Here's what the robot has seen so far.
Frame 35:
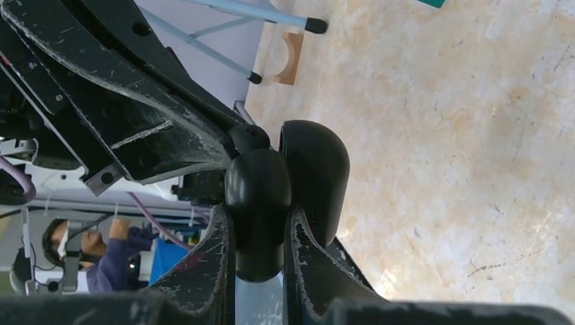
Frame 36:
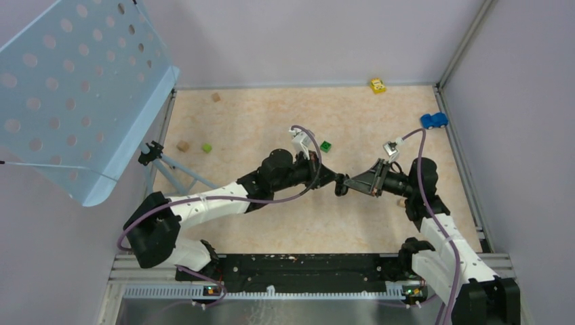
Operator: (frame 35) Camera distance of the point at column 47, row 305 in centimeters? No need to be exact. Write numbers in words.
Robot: three centimetres
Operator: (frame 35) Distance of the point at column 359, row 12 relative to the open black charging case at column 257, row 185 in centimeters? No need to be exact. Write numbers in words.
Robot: thirty-nine centimetres
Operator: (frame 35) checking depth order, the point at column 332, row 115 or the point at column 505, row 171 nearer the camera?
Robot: the point at column 505, row 171
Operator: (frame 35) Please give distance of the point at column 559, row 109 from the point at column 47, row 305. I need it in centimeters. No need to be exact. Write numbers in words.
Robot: twenty-eight centimetres
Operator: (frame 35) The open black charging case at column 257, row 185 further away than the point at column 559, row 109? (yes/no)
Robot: no
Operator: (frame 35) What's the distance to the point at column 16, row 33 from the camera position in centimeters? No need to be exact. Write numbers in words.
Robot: seventeen centimetres
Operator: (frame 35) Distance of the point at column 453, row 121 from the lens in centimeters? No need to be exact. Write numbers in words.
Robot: thirty-one centimetres
